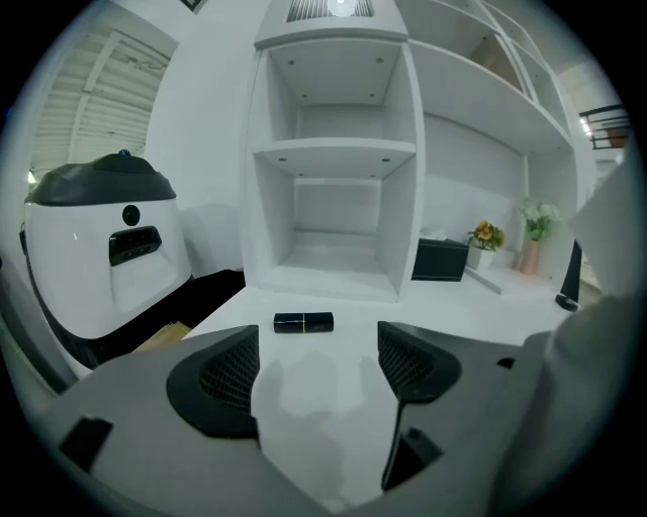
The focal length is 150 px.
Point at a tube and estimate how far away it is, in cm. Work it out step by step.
Location: (304, 322)
Endpoints: (273, 323), (333, 322)
Size in pixels = sqrt((333 - 273)^2 + (323 - 322)^2) = 60 px
Physical size ≈ 7.1 cm
Distance = focal length * physical size / size in pixels = 150 * 7.1 / 60 = 17.8 cm
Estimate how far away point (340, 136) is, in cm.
37.9
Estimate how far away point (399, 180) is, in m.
0.252
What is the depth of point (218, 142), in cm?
43.6
